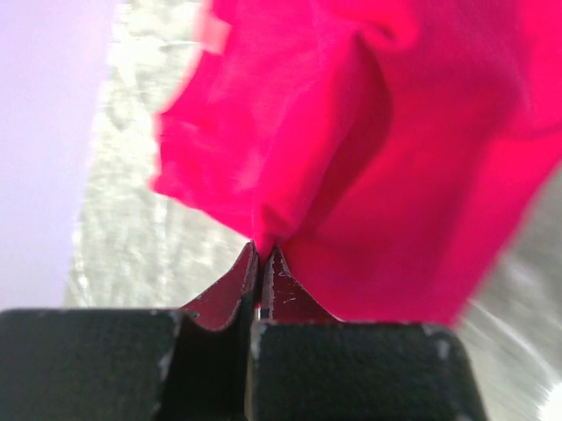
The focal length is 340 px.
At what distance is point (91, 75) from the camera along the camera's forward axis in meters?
0.391

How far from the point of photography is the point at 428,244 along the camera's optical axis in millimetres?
178

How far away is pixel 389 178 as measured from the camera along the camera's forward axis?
179 mm

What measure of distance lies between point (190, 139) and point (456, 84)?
211mm

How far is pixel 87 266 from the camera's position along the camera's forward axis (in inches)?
17.27

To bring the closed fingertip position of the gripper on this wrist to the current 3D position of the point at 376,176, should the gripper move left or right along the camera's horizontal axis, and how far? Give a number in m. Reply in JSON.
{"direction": "right", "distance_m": 0.056}

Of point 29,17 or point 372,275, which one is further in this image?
point 29,17

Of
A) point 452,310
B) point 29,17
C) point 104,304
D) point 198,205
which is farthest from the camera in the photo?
point 104,304

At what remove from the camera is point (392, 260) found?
180 millimetres

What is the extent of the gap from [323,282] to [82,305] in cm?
40.9

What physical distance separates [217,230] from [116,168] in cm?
17.2

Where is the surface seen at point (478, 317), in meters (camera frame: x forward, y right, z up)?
(0.191, 0.112, -0.059)

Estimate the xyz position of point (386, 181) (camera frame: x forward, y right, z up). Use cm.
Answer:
(17.9, 5.6, 1.6)

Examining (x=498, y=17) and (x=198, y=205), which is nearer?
(x=498, y=17)

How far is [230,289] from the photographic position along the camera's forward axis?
0.312ft

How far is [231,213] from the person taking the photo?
0.918 ft

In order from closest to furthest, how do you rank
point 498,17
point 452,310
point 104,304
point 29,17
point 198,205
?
point 498,17 < point 452,310 < point 198,205 < point 29,17 < point 104,304

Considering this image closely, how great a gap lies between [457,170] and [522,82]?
4.7cm

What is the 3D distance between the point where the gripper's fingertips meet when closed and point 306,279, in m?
0.024

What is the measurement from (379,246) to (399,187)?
0.032 m

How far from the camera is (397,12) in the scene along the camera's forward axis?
167 millimetres

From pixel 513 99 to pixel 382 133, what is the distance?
6.0 cm

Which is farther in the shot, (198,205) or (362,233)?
(198,205)

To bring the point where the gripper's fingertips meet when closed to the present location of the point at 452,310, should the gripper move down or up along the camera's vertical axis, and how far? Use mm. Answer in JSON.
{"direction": "down", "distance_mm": 37}

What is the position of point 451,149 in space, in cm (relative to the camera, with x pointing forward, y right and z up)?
(17.2, 8.7, 3.2)

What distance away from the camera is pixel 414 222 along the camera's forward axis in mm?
178

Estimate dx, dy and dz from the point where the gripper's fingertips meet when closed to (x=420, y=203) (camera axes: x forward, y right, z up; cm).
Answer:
(2.8, 7.8, 2.2)
